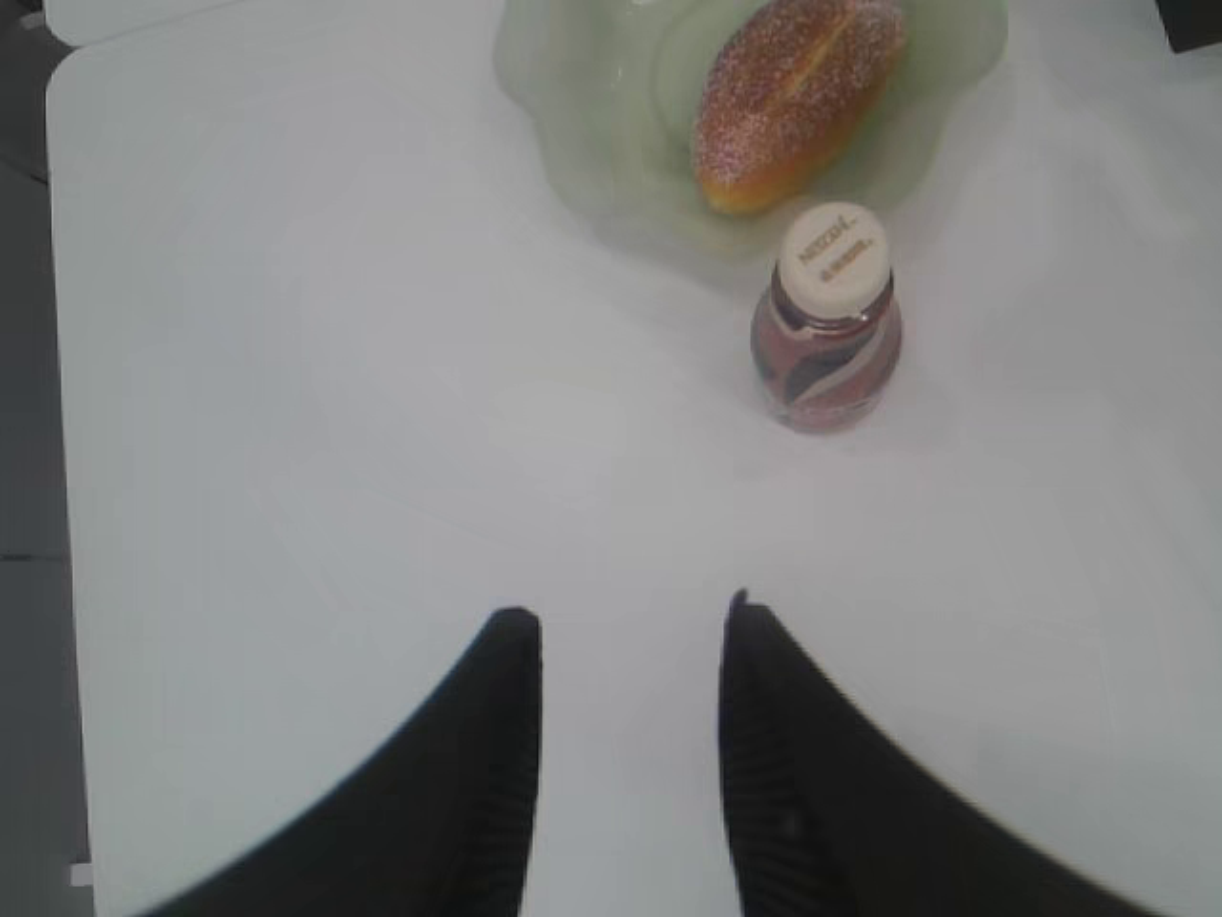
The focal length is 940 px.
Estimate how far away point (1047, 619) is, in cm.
39.5
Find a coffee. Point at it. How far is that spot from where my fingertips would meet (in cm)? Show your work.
Where the fingertips would meet: at (629, 673), depth ≈ 12.0 cm
Coffee: at (827, 325), depth ≈ 28.9 cm
Forward = object depth − fingertip depth = 28.9 − 12.0 = 16.9 cm
Right of the fingertips ≈ 6.4 cm
Down from the fingertips ≈ -6.3 cm
Straight-line distance = √(forward² + right² + down²) = √(16.9² + 6.4² + (-6.3)²) = 19.1 cm
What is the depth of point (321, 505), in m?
0.469
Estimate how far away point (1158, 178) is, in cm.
41.5
